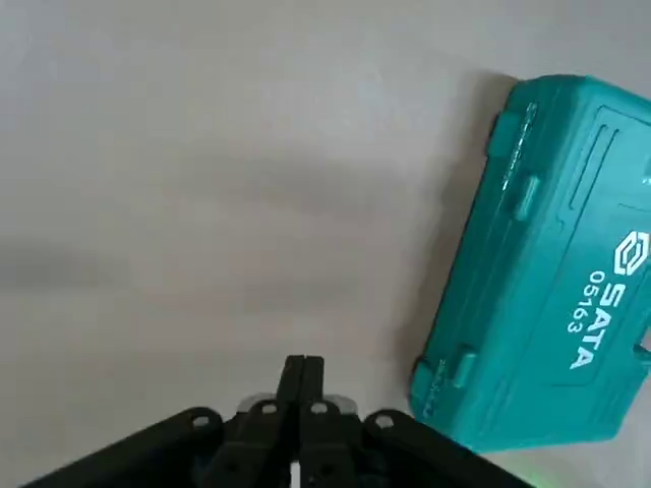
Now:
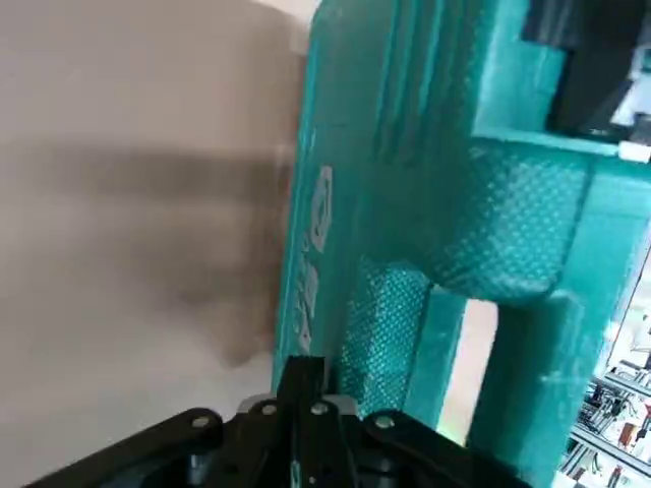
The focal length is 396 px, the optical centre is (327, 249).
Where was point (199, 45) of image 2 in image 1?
[384, 85]
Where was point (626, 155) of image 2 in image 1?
out of view
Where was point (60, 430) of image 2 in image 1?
[221, 391]
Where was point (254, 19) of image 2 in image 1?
[435, 62]
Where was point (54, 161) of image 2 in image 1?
[259, 175]
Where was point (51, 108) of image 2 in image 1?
[265, 134]
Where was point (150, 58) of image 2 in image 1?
[343, 95]
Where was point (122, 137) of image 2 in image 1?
[310, 160]
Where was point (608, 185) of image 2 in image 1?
out of view
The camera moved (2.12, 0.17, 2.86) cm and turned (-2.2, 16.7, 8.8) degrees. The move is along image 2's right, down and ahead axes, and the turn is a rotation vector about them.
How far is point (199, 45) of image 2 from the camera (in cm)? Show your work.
In image 1: (384, 85)
Lens distortion: small
Corrected for the turn = (384, 85) rotated by (2.2, -16.7, -8.8) degrees = (240, 67)
Parallax in x = 240 - 199 = 41 px
Pixels from centre = 240 - 327 = -87 px
Depth = (focal length * move right - pixels from centre * move ahead) / parallax = (396 * 2.12 - (-87) * 2.86) / 41 = (839.52 - (-248.82)) / 41 = 1088.34 / 41 = 26.5 cm
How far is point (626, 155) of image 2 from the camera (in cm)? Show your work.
In image 1: out of view, so can't triangulate
Depth by eye ≈ 9.1 cm
